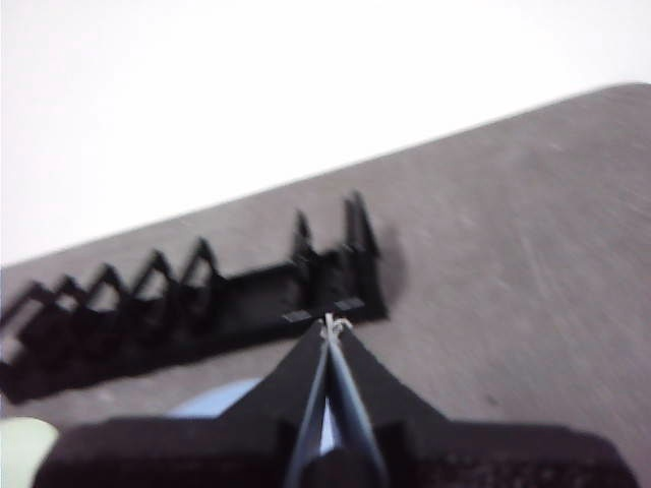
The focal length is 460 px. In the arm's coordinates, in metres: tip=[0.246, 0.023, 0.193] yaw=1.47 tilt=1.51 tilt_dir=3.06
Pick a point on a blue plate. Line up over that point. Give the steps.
Blue plate: at (219, 400)
Spot straight below the gripper: below the image
Offset right in the image ≈ -0.146 m
Offset up in the image ≈ 0.180 m
Image right, in the arm's axes = (cos(yaw), sin(yaw)) = (cos(1.47), sin(1.47)) = (0.101, 0.995)
Image up, in the arm's axes = (-sin(yaw), cos(yaw)) = (-0.995, 0.101)
Move = offset right × image right + offset up × image up = -0.146 × (0.101, 0.995) + 0.180 × (-0.995, 0.101) = (-0.194, -0.127) m
New position = tip + move = (0.246, 0.023) + (-0.194, -0.127) = (0.052, -0.104) m
Distance to move = √((-0.194)² + (-0.127)²) = 0.232 m
Lined up already (within 0.02 m)? 0.232 ≥ 0.02, so no
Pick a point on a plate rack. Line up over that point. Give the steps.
Plate rack: at (194, 306)
Spot straight below the gripper: below the image
Offset right in the image ≈ -0.184 m
Offset up in the image ≈ 0.284 m
Image right, in the arm's axes = (cos(yaw), sin(yaw)) = (cos(1.47), sin(1.47)) = (0.101, 0.995)
Image up, in the arm's axes = (-sin(yaw), cos(yaw)) = (-0.995, 0.101)
Move = offset right × image right + offset up × image up = -0.184 × (0.101, 0.995) + 0.284 × (-0.995, 0.101) = (-0.301, -0.154) m
New position = tip + move = (0.246, 0.023) + (-0.301, -0.154) = (-0.055, -0.131) m
Distance to move = √((-0.301)² + (-0.154)²) = 0.338 m
Lined up already (within 0.02 m)? 0.338 ≥ 0.02, so no
